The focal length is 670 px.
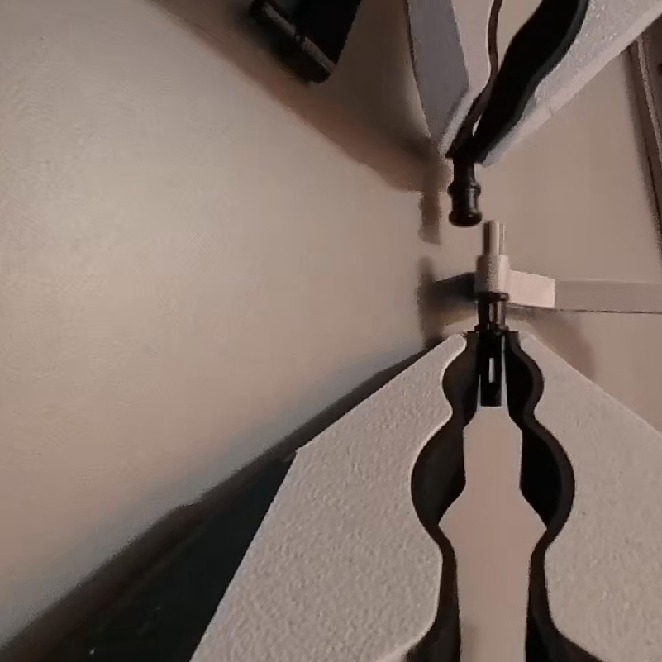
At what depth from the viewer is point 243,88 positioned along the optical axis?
0.430 ft

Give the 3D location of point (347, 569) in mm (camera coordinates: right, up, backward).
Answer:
(3, -28, -78)

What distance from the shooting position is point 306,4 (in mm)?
137

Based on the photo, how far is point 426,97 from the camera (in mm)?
139

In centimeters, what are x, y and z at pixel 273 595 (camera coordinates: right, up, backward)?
(-0.5, -3.0, -7.6)

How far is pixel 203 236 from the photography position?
0.398 ft

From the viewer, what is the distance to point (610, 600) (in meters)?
0.066

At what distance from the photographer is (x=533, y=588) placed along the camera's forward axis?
0.070 metres

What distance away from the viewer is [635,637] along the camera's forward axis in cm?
6.1

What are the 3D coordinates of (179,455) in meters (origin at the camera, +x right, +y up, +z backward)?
(-0.022, -0.020, -0.112)

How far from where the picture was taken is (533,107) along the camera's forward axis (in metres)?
0.130

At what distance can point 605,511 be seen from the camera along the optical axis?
0.256ft
